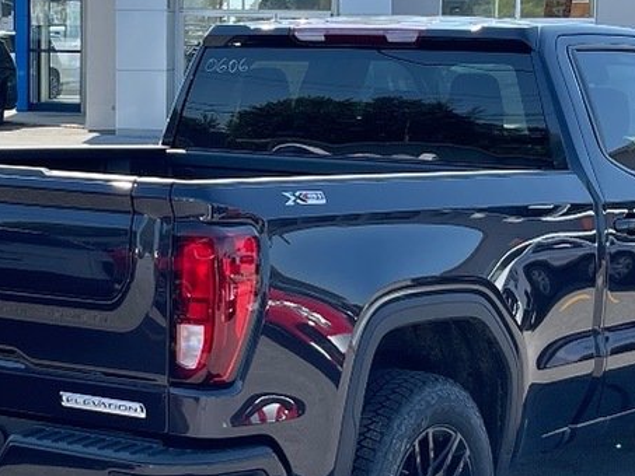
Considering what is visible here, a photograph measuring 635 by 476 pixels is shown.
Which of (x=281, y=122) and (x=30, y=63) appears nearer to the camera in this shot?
(x=281, y=122)

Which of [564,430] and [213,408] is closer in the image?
[213,408]

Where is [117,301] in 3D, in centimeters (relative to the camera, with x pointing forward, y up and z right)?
(410, -16, -52)

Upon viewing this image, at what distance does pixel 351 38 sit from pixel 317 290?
78.3 inches

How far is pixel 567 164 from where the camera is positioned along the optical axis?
562 cm

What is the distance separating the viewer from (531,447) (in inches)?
217

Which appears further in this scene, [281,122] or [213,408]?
[281,122]

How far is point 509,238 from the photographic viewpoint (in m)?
5.13

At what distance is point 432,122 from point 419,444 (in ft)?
5.03

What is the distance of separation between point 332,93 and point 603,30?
1.06m

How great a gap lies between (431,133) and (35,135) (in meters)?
22.8

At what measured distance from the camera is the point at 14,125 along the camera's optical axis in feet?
103

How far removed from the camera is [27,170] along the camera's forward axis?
4.41 meters

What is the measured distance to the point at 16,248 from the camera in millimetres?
4240

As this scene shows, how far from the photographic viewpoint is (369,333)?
4.48 metres

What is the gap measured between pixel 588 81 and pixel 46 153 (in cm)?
208

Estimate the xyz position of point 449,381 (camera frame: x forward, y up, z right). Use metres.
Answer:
(4.96, -0.44, 0.41)

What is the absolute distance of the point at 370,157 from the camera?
609 centimetres

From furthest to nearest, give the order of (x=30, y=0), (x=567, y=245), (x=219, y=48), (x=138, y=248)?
1. (x=30, y=0)
2. (x=219, y=48)
3. (x=567, y=245)
4. (x=138, y=248)

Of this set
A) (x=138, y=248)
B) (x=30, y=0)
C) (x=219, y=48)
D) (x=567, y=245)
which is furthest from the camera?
(x=30, y=0)

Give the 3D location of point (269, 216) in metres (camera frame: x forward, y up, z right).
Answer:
(4.16, 0.06, -0.12)

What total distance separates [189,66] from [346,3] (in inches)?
829

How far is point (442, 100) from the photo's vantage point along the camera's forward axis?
5.94 m
